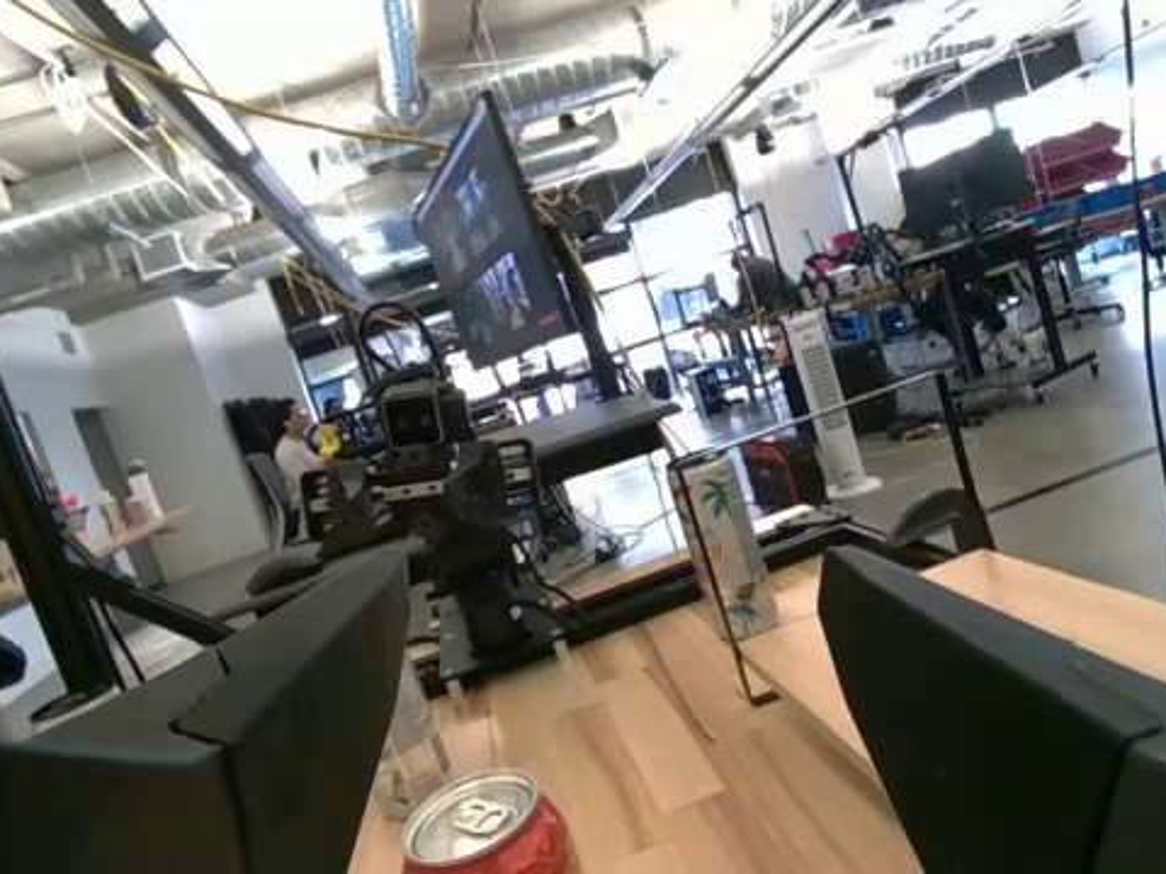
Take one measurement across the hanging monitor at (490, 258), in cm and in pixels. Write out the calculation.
Actual span ≈ 35.5 cm
Opposite edges: (449, 151), (526, 351)
Apparent span = sqrt((526 - 449)^2 + (351 - 151)^2) = 214 px
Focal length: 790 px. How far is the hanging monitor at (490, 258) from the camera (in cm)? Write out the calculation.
Distance from the camera = focal length * actual span / apparent span = 790 * 35.5 / 214 = 131.1 cm
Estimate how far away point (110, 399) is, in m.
5.01
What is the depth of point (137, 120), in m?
3.50
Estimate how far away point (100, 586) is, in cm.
69.8
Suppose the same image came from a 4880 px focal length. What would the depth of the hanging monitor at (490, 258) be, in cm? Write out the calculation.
Distance from the camera = focal length * actual span / apparent span = 4880 * 35.5 / 214 = 809.5 cm
